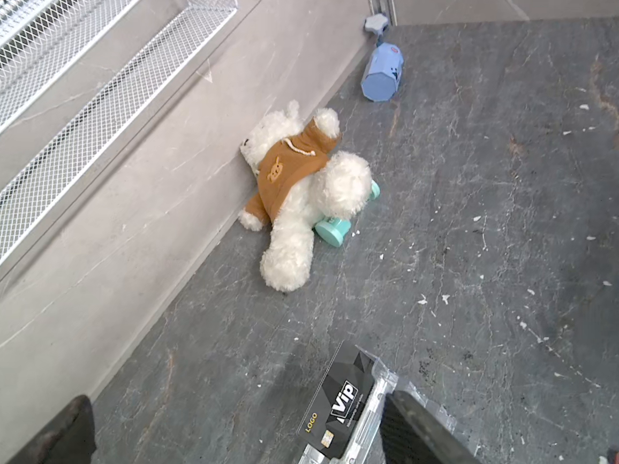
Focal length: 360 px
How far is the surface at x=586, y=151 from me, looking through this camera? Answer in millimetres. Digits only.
513
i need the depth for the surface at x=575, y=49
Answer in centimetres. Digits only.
60.9
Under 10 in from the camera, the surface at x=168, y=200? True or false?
false
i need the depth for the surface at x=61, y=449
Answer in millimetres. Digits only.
72
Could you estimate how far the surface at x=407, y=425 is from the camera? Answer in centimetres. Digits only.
9.0
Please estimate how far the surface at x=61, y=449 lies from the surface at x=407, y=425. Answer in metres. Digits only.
0.078
